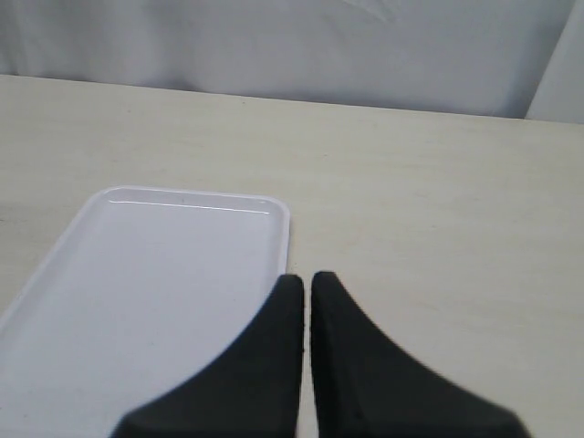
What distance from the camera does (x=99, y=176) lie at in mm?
507

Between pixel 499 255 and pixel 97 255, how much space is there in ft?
1.216

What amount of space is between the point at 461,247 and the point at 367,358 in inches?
15.47

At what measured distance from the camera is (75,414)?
29.1cm

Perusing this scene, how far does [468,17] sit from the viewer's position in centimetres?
64.6

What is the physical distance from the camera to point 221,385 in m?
0.065

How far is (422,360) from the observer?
0.331 metres

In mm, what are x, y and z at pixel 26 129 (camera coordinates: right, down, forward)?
(-346, -94, 593)

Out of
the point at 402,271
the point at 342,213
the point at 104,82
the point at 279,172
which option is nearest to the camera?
the point at 402,271

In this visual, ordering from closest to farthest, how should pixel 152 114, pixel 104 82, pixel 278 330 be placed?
pixel 278 330, pixel 152 114, pixel 104 82

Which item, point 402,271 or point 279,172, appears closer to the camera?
point 402,271

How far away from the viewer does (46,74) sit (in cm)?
75.2

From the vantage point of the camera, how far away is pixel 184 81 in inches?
29.20

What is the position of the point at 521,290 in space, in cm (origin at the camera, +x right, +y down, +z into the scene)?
(20.0, 7.7, 39.4)

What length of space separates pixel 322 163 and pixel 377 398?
1.647 ft

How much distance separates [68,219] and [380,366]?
1.435 feet

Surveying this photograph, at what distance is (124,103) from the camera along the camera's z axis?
674mm

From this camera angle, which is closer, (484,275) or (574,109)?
(484,275)

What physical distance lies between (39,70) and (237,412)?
84.0cm

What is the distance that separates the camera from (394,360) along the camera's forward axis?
0.240 feet

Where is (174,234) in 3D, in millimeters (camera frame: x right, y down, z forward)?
(-111, 31, 429)

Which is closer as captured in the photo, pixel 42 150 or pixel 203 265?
pixel 203 265

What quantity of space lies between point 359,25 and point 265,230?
0.391 metres
